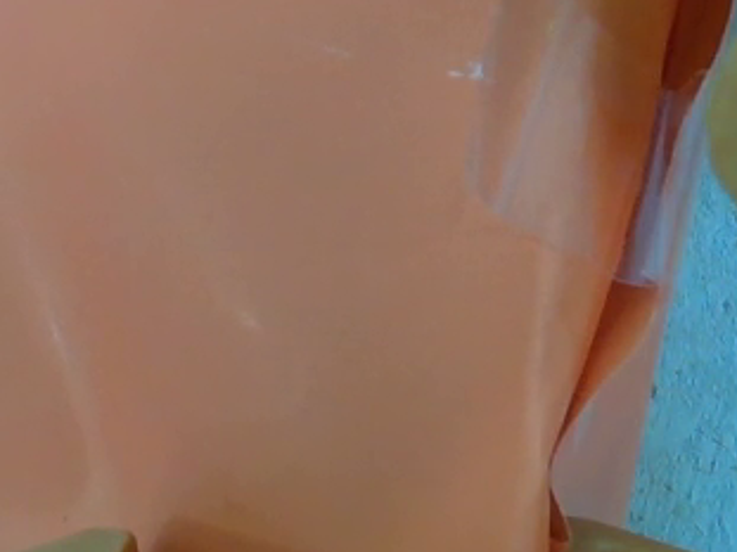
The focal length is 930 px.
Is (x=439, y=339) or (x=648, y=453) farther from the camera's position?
(x=648, y=453)

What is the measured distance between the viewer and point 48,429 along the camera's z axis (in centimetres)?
9.8

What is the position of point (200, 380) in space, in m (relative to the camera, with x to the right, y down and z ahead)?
(-0.016, 0.010, 0.089)

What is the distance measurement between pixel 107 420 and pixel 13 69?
41 mm

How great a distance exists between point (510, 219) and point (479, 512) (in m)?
0.025

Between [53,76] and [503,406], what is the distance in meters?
0.060

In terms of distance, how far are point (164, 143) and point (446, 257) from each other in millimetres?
32

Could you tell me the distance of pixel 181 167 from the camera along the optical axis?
0.303 feet

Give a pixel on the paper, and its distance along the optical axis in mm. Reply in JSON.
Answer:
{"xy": [119, 138], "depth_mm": 96}

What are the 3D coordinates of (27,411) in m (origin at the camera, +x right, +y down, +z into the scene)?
(-0.037, 0.015, 0.100)

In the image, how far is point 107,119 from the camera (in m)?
0.096

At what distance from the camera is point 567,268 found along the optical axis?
0.257 ft

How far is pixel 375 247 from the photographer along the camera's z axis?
0.275 ft

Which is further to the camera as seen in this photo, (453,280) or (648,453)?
(648,453)

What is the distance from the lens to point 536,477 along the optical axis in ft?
0.255

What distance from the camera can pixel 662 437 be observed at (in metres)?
0.145

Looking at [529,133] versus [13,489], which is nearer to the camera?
[529,133]

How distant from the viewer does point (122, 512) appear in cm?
9.2
